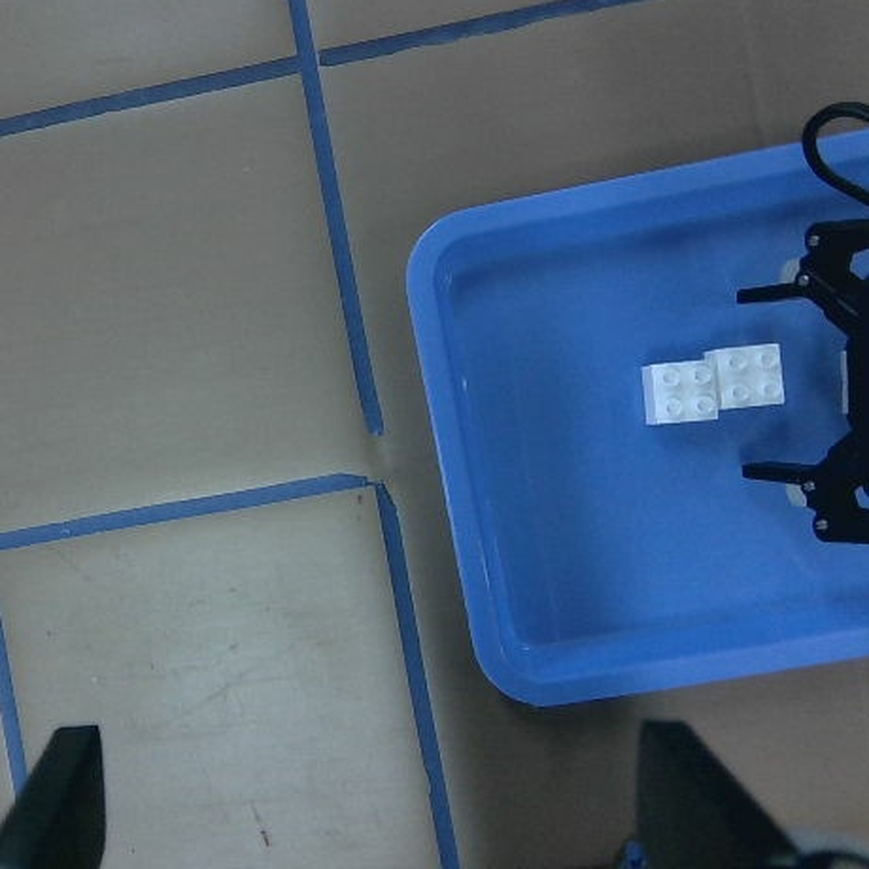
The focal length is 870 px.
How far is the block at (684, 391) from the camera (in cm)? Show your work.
True size ≈ 3.6 cm
Opposite edges: (645, 395), (715, 389)
Size in pixels = √((715 − 645)² + (395 − 389)²) = 70 px
Depth = focal length × true size / size in pixels = 870 × 3.6 / 70 = 44.7 cm
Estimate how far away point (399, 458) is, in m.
0.499
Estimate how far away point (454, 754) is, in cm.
49.6
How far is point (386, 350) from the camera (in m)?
0.500
